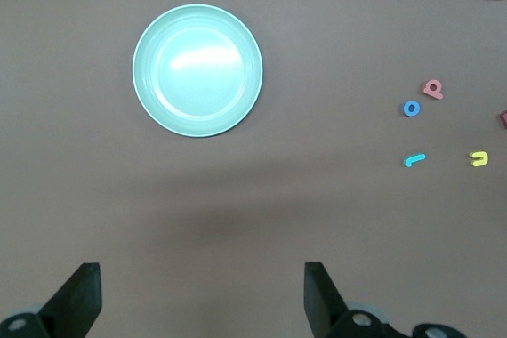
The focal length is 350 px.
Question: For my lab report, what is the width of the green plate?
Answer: Approx. 198 mm

